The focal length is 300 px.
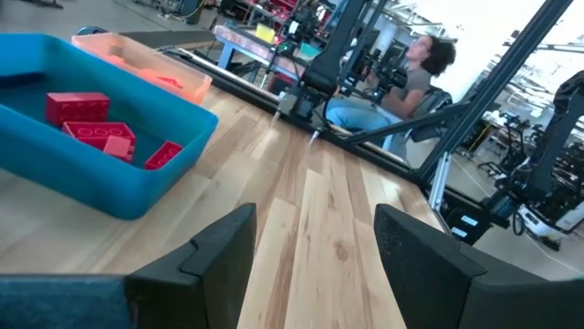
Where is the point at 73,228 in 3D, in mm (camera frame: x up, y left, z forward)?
(-52, 191, 253)

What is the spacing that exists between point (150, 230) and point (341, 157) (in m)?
0.505

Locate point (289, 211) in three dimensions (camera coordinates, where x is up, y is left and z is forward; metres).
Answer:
(-0.063, 0.006, 0.423)

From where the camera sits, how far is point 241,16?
426.6 cm

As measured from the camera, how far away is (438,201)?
0.712m

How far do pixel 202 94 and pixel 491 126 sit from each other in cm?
390.9

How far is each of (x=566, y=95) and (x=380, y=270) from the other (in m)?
0.695

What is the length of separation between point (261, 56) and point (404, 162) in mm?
1276

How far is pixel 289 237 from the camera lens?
0.375 metres

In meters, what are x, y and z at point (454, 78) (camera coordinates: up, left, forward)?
(1.125, -2.030, 3.702)

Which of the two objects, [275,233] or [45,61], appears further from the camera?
[45,61]

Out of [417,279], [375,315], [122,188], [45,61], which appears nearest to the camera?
[417,279]

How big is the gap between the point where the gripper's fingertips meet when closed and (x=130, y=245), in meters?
0.227

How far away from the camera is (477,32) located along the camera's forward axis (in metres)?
3.460

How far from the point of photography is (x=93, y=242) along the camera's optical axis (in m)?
0.251

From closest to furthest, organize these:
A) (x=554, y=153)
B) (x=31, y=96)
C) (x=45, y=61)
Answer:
(x=31, y=96) → (x=45, y=61) → (x=554, y=153)

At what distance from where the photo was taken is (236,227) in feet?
0.275

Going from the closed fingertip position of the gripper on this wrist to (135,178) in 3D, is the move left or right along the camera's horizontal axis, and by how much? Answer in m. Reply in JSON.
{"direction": "left", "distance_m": 0.145}

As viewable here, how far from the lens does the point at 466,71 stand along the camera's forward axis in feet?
11.967

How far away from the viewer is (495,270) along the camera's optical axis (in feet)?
0.197

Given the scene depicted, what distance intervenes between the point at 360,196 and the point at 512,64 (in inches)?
17.92

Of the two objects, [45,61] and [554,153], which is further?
[554,153]

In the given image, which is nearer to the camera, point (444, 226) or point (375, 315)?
point (375, 315)

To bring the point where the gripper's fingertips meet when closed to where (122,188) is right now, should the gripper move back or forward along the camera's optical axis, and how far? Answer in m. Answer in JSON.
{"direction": "forward", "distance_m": 0.147}

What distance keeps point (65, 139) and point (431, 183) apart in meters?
0.780

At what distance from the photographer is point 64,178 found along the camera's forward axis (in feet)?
0.856

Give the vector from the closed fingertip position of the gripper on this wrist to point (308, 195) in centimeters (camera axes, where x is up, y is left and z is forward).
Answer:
(-2.6, -1.4, 37.6)
